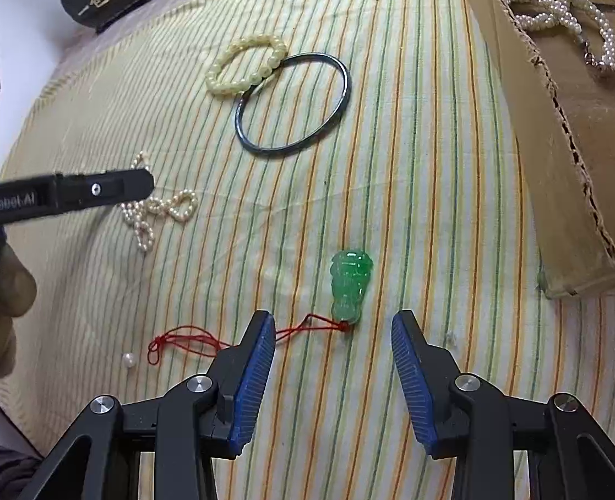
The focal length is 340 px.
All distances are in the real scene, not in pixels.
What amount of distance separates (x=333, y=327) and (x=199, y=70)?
206mm

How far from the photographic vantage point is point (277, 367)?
0.470 ft

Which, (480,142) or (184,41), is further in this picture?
(184,41)

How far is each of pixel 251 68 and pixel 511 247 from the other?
18.5 cm

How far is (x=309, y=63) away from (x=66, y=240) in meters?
0.245

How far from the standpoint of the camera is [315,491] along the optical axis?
0.122 metres

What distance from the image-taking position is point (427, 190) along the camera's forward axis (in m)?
0.133

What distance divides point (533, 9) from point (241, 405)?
224 mm

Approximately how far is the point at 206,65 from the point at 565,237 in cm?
24.7

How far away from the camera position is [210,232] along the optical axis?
17.4 centimetres

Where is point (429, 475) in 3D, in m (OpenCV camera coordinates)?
(0.046, 0.090, 0.106)

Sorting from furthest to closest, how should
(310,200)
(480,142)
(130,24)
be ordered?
(130,24)
(310,200)
(480,142)

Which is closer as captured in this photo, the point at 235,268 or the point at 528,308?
the point at 528,308

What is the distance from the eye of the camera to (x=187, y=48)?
0.780 ft

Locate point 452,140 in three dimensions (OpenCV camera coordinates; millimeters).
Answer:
(63, -48, 133)

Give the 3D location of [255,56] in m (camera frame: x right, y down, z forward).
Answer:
(-0.037, -0.129, 0.200)

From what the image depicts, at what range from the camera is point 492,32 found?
107 mm

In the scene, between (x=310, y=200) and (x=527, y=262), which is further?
(x=310, y=200)

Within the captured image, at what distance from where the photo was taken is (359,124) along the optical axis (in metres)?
0.154

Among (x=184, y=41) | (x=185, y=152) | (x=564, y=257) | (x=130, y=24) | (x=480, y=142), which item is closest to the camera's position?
(x=564, y=257)

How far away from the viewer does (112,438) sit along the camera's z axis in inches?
2.29

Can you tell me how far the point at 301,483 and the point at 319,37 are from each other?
0.242 m

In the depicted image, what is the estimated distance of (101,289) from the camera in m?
0.208
